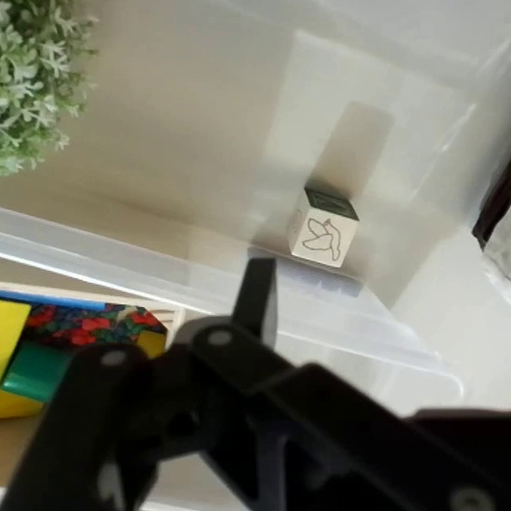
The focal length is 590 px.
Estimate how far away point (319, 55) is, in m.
0.316
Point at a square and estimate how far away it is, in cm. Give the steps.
Pixel: (323, 233)
Opposite edges: (312, 260), (332, 196)
Span in pixels = sqrt((332 - 312)^2 + (260 - 196)^2) = 67 px
Real span: about 3.9 cm
Depth = focal length * real span / span in pixels = 590 * 3.9 / 67 = 34.3 cm
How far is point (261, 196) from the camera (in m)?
0.342
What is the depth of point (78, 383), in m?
0.101
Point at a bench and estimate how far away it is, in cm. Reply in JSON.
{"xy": [173, 93], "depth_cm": 31.0}
